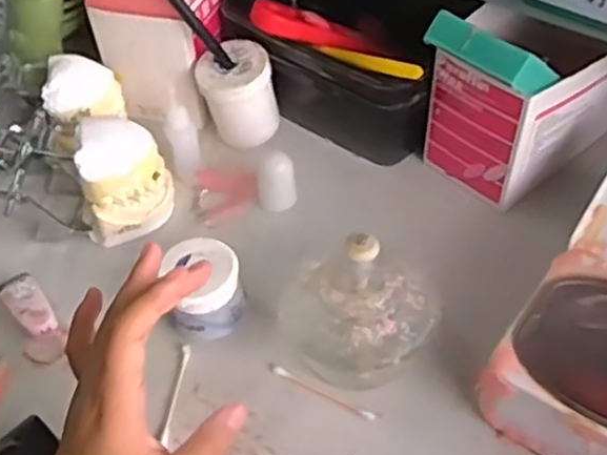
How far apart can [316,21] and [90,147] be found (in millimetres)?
190

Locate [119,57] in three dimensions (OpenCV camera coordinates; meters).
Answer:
(-0.147, -0.133, 0.606)

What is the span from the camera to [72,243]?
55.9cm

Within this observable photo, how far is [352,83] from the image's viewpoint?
0.551 metres

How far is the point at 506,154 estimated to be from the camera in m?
0.522

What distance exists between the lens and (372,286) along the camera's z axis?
42.6cm

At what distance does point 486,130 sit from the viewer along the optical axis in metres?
0.523

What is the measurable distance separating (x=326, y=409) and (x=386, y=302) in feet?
0.268

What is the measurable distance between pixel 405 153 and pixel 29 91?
29.3 centimetres

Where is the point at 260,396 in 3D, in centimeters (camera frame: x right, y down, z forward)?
(-2.7, 10.7, 45.8)

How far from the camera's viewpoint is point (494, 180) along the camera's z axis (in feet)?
1.781

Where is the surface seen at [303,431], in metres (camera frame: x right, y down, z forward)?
(0.000, 0.124, 0.439)

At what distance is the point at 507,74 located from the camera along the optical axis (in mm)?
463

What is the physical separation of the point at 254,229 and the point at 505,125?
0.615 feet

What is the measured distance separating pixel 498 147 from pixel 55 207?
33.4 cm

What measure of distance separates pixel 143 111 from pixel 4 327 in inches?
8.90

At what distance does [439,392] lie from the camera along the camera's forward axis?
0.457 metres

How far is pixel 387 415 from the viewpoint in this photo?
0.443 meters
